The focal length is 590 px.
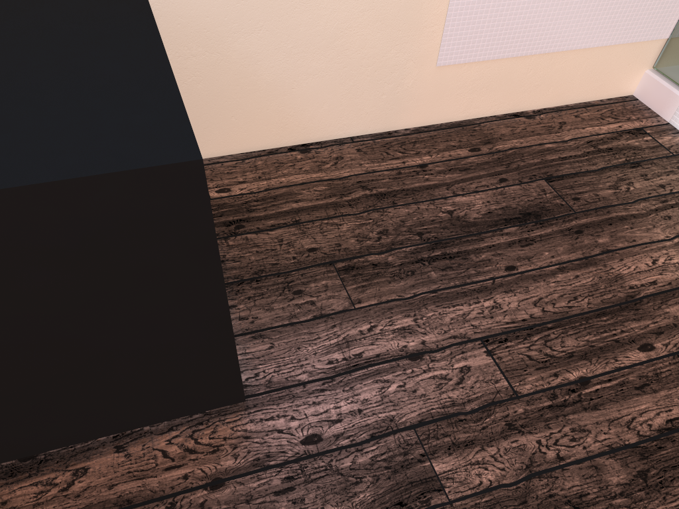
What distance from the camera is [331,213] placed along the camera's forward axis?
2011mm

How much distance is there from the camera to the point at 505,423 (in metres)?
1.50

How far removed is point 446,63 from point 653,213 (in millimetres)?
929

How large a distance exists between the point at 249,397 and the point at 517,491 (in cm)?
69

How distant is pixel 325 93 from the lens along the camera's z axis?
2149 millimetres

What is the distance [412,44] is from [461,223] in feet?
2.22

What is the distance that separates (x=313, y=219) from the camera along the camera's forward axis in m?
1.99

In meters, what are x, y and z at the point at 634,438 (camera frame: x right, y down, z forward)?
(0.75, 0.41, 1.49)

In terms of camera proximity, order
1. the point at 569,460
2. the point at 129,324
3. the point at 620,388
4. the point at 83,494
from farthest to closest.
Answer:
the point at 620,388 > the point at 569,460 > the point at 83,494 > the point at 129,324

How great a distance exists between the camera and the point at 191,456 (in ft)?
4.62

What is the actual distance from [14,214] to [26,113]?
0.63ft

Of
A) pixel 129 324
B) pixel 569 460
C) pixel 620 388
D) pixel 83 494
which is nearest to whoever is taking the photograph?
pixel 129 324

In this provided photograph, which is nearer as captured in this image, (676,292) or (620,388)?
(620,388)

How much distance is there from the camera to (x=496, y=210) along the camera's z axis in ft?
6.77

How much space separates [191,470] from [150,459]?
10 cm

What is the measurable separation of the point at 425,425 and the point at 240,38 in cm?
133

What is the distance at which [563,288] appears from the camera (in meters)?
1.82

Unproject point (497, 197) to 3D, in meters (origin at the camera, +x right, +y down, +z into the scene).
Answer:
(0.57, -0.29, 2.12)

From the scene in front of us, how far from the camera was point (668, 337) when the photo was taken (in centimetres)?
171

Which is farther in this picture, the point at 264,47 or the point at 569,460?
the point at 264,47

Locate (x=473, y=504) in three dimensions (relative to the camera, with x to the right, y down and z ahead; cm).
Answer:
(31, 53, 137)

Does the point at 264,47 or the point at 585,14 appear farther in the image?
the point at 585,14

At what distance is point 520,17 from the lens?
2164 mm
